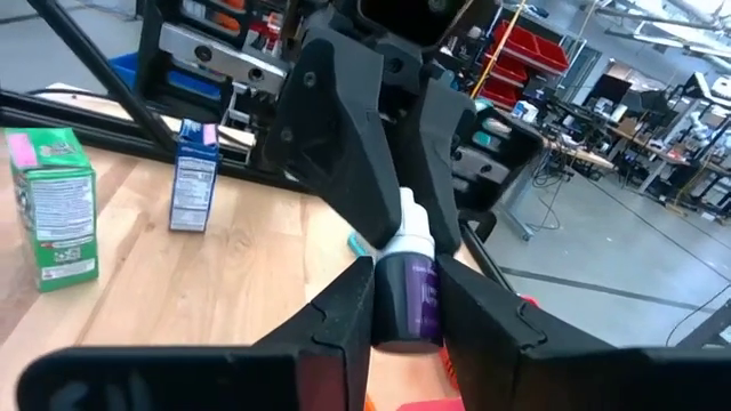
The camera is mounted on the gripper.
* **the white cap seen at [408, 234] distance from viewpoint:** 0.1 m
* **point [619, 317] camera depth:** 2.4 m
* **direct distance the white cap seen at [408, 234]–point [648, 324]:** 3.1 m
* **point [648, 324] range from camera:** 2.5 m
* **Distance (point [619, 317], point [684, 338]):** 0.4 m
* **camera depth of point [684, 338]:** 2.3 m
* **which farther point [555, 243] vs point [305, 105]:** point [555, 243]
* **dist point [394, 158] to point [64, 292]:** 0.3 m
